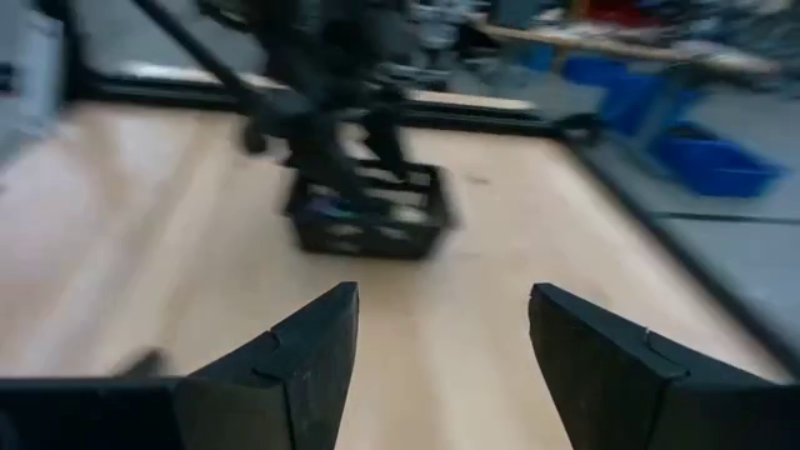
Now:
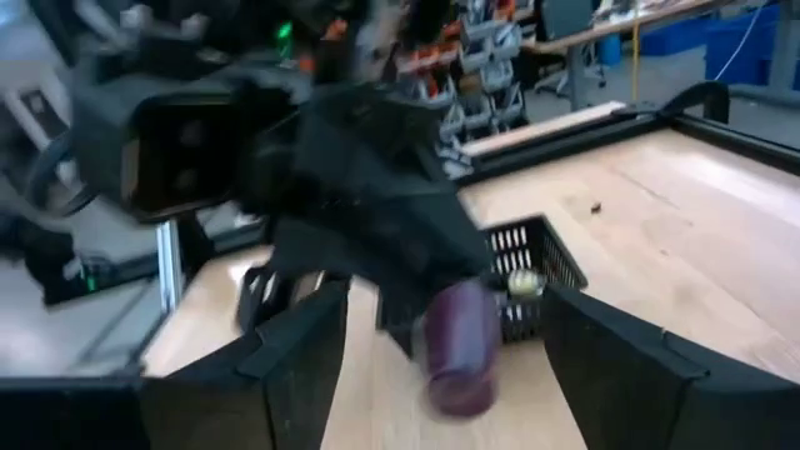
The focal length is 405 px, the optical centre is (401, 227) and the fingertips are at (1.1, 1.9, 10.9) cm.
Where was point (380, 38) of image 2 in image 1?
out of view
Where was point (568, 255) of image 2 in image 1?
[449, 205]
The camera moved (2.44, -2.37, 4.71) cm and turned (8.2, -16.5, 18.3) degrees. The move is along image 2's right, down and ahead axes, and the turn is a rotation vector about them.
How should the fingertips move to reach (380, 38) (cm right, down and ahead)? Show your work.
Match in image 1: out of view, so can't triangulate
Estimated depth ≈ 14.1 cm
Right of the camera = (x - centre x) * depth / focal length = (380 - 401) * 14.1 / 405 = -0.7 cm
Down from the camera = (y - centre y) * depth / focal length = (38 - 227) * 14.1 / 405 = -6.6 cm
Offset = (right, down, depth) - fingertips = (-0.7, -6.6, 14.1) - (1.1, 1.9, 10.9) = (-1.8, -8.5, 3.2) cm
Between the fingers? no
